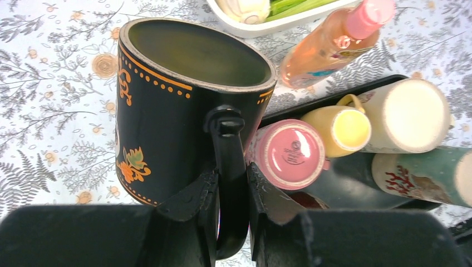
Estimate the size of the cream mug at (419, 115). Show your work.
Real span ≈ 10.7 cm
Endpoints: (368, 118), (450, 114)
Span in pixels = √((450 - 368)² + (118 - 114)²) = 82 px
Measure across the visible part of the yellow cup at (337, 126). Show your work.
Real span ≈ 7.1 cm
Endpoints: (328, 106), (350, 153)
Span in pixels = √((350 - 328)² + (153 - 106)²) = 52 px
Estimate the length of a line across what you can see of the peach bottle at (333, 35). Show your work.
Real span ≈ 5.4 cm
Endpoints: (324, 21), (350, 61)
Span in pixels = √((350 - 324)² + (61 - 21)²) = 48 px
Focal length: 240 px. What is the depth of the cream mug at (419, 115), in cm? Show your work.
Depth = focal length · real span / span in pixels = 240 · 10.7 / 82 = 31.3 cm
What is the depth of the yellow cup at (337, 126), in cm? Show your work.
Depth = focal length · real span / span in pixels = 240 · 7.1 / 52 = 32.8 cm
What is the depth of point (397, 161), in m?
0.368
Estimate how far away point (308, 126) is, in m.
0.289
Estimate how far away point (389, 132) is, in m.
0.310
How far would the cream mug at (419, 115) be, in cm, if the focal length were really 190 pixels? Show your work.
Depth = focal length · real span / span in pixels = 190 · 10.7 / 82 = 24.8 cm
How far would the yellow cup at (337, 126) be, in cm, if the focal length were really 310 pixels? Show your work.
Depth = focal length · real span / span in pixels = 310 · 7.1 / 52 = 42.3 cm
